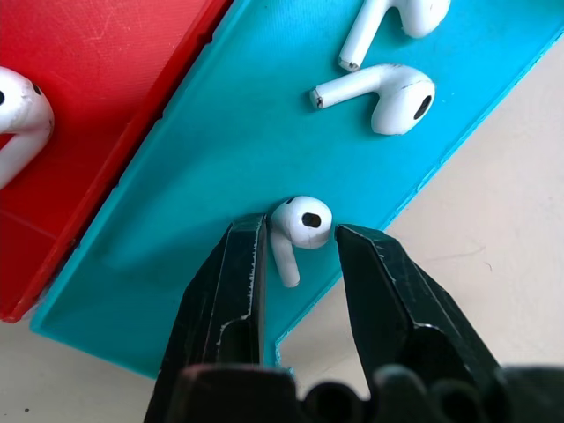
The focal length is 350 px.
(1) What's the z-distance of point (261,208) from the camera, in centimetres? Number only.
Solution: 10.1
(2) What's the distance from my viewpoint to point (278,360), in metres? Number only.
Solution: 0.116
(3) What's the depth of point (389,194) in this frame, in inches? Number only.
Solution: 4.1
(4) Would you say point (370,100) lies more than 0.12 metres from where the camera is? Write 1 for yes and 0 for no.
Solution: 0
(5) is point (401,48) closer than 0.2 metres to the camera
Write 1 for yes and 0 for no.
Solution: 1
